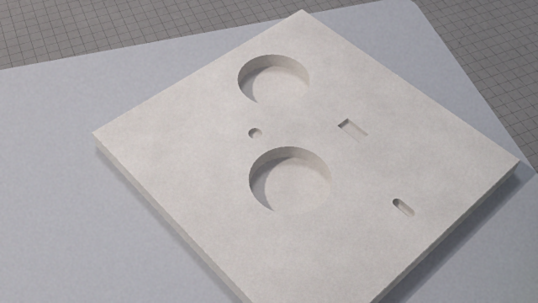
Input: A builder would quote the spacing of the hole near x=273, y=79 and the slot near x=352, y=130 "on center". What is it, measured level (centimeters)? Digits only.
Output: 7
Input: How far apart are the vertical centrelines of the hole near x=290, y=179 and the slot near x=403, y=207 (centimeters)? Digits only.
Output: 7
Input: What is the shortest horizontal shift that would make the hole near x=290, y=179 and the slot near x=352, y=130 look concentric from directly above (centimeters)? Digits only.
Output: 6
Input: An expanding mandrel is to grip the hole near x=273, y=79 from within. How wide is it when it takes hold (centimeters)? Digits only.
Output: 5
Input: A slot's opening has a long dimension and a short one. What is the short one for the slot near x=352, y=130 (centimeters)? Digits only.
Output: 1
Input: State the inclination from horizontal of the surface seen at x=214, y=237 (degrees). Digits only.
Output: 0
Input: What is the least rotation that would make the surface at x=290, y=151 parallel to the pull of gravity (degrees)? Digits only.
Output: 0
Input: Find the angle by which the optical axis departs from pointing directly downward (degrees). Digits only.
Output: 38
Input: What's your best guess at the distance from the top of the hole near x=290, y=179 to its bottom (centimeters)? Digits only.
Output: 1
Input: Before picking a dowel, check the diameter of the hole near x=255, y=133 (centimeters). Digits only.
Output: 1
